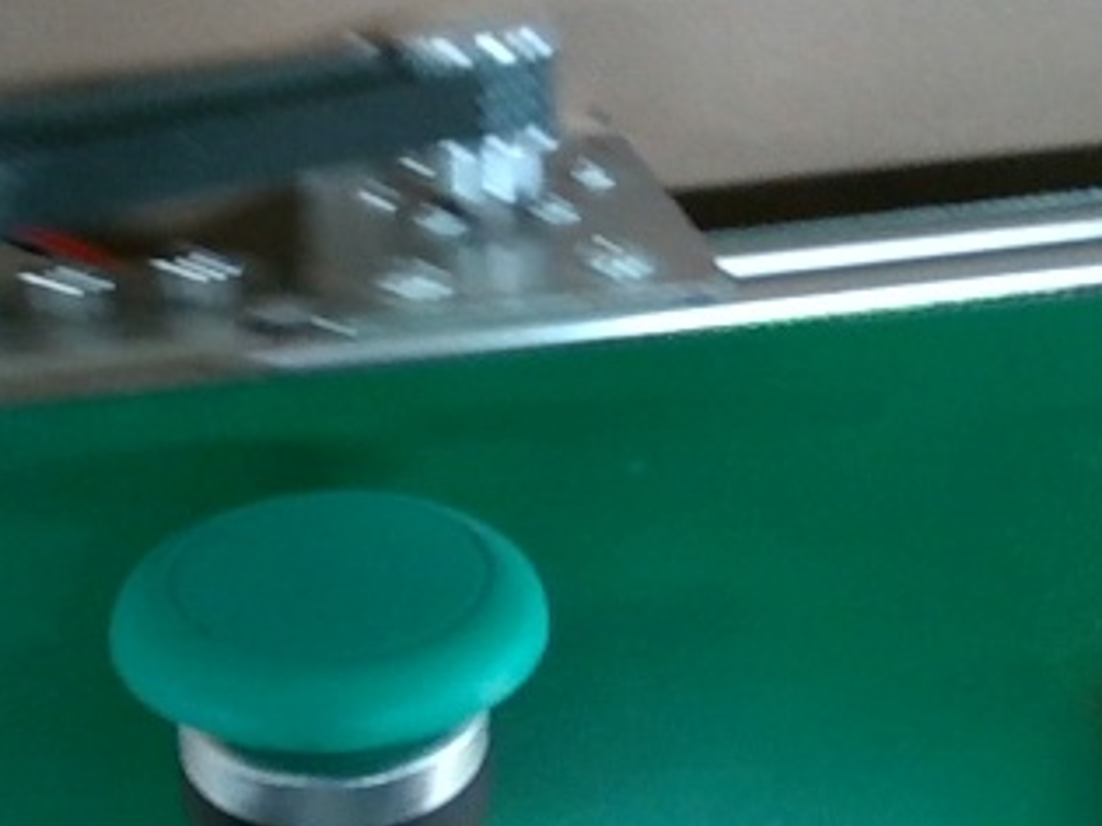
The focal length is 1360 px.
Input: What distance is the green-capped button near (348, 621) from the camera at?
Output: About 0.123 m.
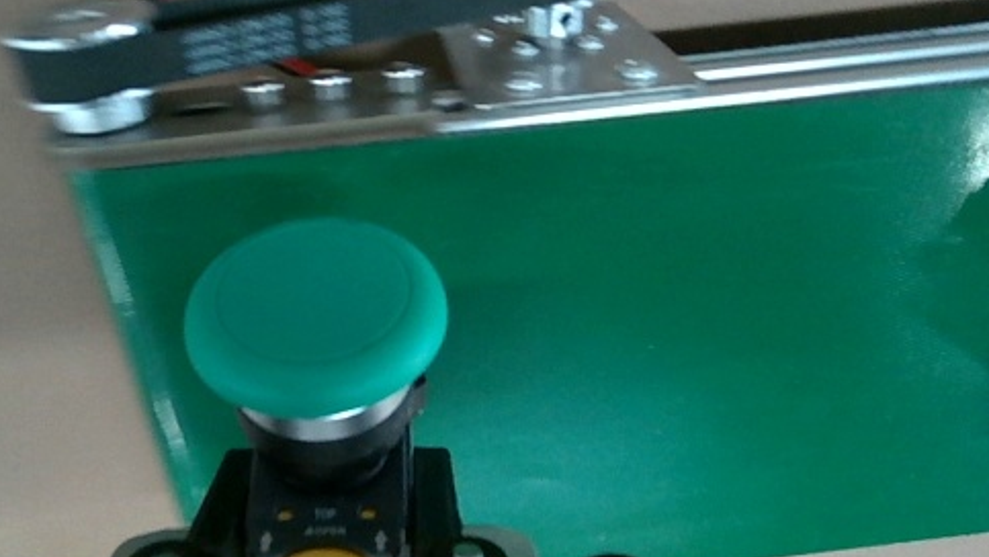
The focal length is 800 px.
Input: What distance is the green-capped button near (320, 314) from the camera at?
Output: About 0.121 m.
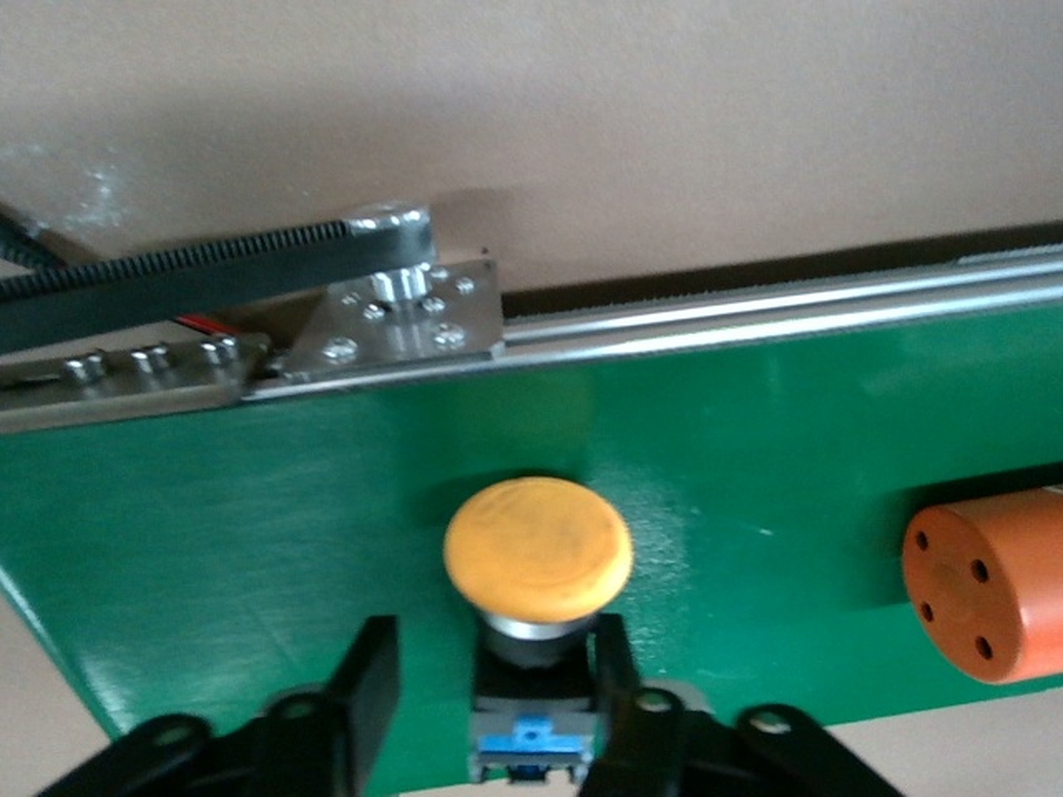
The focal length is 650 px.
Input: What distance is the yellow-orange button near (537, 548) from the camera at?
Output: About 0.137 m.
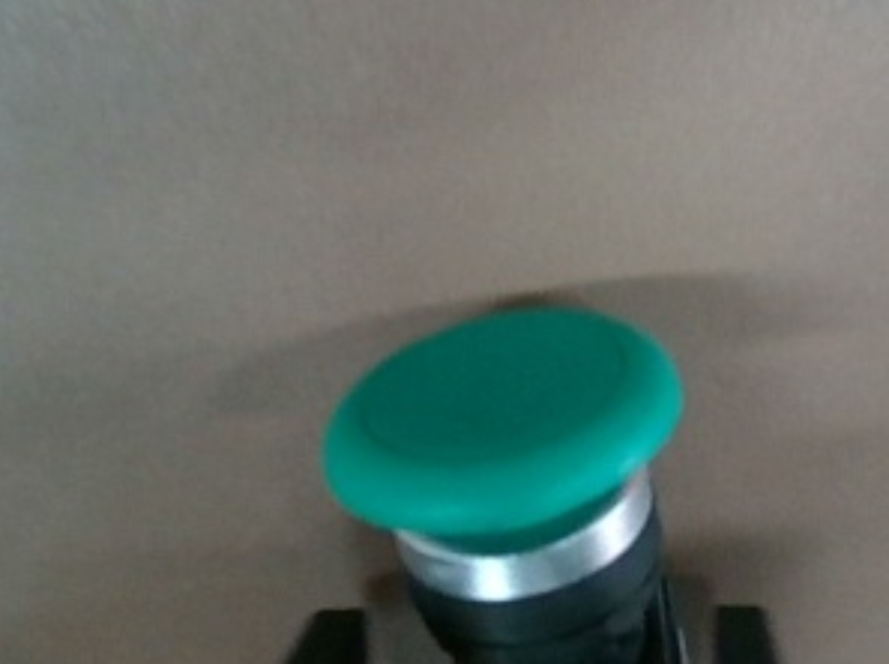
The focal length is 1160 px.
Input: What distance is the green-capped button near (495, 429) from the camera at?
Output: About 0.123 m.
